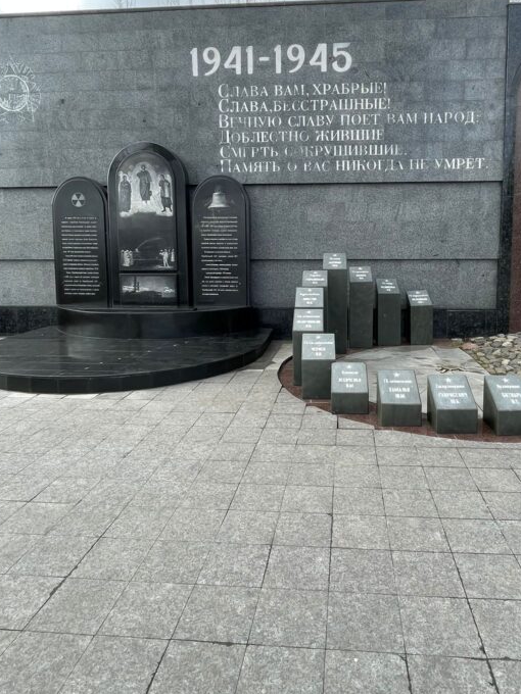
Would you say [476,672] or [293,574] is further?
[293,574]

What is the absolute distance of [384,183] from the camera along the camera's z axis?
916 centimetres

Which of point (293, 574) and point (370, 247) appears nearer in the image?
point (293, 574)

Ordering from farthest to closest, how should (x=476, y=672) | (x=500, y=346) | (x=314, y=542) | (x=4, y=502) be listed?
1. (x=500, y=346)
2. (x=4, y=502)
3. (x=314, y=542)
4. (x=476, y=672)

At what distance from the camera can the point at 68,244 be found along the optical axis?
9592 mm

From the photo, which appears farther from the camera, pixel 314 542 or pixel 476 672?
pixel 314 542

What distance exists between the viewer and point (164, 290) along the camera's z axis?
373 inches

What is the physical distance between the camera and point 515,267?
29.5 ft

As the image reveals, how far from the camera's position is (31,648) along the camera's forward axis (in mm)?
2635

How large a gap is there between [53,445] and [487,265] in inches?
301

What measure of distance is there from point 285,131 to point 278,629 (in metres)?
8.51

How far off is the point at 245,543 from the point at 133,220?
7.20 metres

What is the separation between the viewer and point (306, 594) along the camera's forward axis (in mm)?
2839

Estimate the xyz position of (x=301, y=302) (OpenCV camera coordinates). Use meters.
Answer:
(0.60, -0.65, 7.34)

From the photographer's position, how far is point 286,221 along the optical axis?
9.61m

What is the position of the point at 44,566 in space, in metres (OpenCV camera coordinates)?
(-1.19, 1.21, 3.24)

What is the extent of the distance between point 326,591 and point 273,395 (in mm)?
3503

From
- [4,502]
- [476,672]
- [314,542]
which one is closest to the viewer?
[476,672]

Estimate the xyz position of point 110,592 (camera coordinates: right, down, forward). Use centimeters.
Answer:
(-76, 125, 297)

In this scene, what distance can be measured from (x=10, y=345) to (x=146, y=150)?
12.8 ft

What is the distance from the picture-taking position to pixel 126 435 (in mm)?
5215

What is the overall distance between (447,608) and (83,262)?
28.1 ft

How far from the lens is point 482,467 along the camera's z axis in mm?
4224
